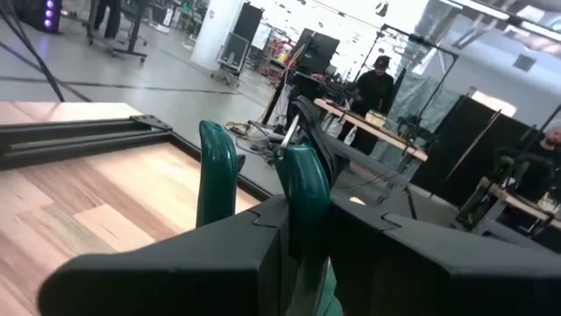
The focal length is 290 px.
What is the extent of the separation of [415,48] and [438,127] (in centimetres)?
123.4

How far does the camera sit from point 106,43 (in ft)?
14.09

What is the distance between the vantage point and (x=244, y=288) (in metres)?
0.03

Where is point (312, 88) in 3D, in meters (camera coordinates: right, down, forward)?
(0.387, -0.894, 3.584)

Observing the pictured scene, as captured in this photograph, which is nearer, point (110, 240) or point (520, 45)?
point (110, 240)

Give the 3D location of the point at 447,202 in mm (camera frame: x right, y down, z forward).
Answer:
(2640, 685, 4499)

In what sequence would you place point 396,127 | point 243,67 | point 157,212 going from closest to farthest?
1. point 157,212
2. point 396,127
3. point 243,67

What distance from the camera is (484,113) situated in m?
4.14

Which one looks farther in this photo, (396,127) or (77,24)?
(77,24)

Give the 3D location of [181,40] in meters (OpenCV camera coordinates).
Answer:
(-1.871, -2.197, 5.253)

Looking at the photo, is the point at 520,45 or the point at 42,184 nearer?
the point at 42,184

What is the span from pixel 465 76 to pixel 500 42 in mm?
602

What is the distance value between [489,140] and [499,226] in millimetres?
1808

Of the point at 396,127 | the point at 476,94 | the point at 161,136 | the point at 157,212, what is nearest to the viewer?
the point at 157,212

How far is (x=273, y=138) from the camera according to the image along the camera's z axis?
3881mm

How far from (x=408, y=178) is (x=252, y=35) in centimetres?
355.0

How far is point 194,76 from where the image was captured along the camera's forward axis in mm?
4981

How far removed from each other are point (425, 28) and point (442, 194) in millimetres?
2532

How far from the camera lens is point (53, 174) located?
36.4 cm

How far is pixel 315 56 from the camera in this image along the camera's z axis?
3.41 meters

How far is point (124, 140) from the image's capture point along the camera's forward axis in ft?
1.59

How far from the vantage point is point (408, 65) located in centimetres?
405.6

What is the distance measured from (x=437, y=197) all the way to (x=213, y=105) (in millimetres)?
3763
